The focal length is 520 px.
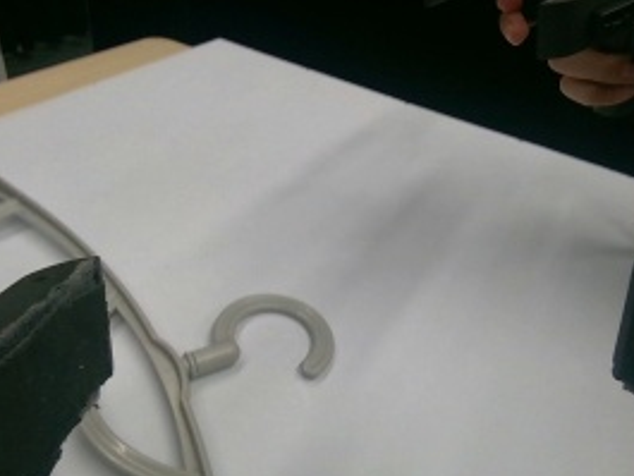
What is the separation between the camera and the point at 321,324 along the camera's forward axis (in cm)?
29.8

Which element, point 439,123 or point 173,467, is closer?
point 173,467

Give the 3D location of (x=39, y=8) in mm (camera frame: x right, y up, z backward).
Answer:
(-1182, 979, -2186)

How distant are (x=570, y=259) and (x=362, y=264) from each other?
0.16m

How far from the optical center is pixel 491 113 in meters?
0.82

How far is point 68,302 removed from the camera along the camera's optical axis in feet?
0.24

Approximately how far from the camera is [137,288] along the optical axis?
0.30 m

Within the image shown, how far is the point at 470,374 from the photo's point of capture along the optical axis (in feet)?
0.94

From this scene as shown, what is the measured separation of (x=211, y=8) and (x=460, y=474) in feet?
3.87

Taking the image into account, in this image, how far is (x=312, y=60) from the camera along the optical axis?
1.04 metres

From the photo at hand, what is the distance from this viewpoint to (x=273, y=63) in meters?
0.61

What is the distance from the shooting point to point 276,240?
1.160 ft

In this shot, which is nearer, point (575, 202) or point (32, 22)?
point (575, 202)

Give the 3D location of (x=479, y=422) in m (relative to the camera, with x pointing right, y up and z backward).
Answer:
(0.083, -0.094, -0.263)

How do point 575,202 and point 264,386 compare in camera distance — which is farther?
point 575,202

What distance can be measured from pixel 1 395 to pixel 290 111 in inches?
18.73
